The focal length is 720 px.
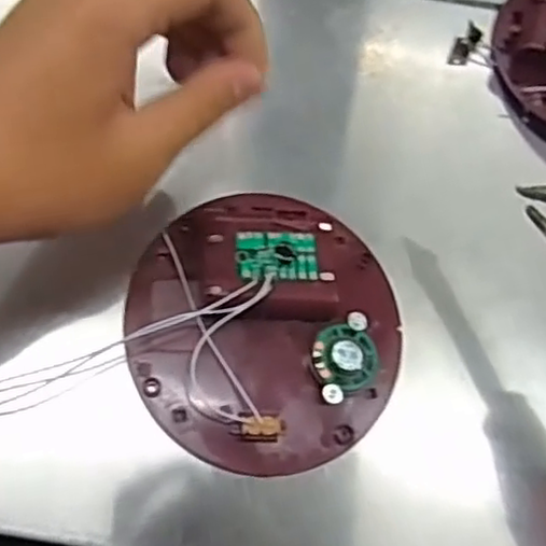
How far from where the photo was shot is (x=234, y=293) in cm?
31.0

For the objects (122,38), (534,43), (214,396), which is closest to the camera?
(122,38)

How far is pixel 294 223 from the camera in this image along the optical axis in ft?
1.080

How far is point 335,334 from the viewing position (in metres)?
0.330

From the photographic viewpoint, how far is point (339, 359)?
0.325 m

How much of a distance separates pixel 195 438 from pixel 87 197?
0.129 metres

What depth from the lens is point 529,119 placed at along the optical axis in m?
0.397

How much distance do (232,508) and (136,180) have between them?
1.248 feet

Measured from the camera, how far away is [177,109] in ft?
0.819

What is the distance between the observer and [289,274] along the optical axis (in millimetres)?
323

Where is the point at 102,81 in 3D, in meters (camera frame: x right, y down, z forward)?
(-0.054, -0.061, 0.221)

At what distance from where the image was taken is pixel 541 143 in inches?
15.74

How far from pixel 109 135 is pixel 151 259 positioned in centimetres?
10.7

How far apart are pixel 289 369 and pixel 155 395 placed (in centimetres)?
6.0

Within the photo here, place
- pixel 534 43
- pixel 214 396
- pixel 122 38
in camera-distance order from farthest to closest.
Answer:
1. pixel 534 43
2. pixel 214 396
3. pixel 122 38

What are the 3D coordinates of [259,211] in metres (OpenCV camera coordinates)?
(-0.007, -0.028, 0.332)

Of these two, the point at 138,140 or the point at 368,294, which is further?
the point at 368,294

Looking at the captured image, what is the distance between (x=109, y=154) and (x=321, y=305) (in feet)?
0.436

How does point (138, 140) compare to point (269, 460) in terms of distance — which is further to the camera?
point (269, 460)

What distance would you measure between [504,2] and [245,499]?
0.385 metres

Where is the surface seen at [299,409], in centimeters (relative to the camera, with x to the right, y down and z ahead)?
(1.0, 5.8, 32.9)

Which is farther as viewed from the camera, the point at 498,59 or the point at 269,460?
the point at 498,59

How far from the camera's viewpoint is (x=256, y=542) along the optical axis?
56.4cm
